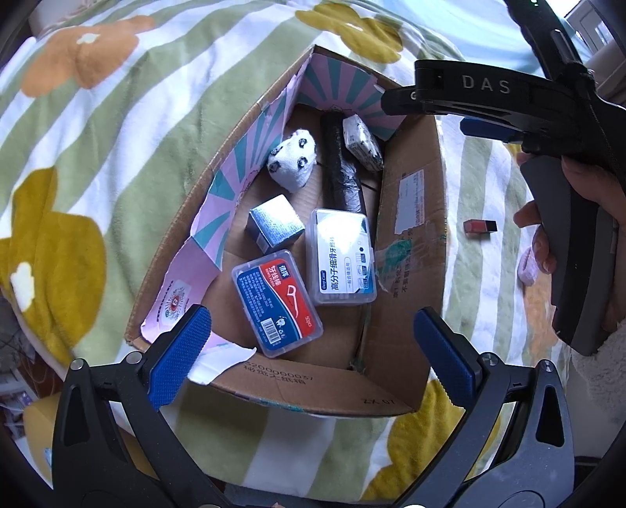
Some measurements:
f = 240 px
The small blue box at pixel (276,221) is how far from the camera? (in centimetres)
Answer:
about 19.7 centimetres
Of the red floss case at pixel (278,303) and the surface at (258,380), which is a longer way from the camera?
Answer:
the red floss case at pixel (278,303)
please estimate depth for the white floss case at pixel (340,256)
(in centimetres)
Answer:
about 20.9 centimetres
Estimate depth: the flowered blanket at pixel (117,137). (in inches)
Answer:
about 7.6 inches
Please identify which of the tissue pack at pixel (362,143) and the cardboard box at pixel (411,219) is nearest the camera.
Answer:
the cardboard box
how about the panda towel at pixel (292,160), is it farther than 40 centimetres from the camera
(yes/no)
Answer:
no
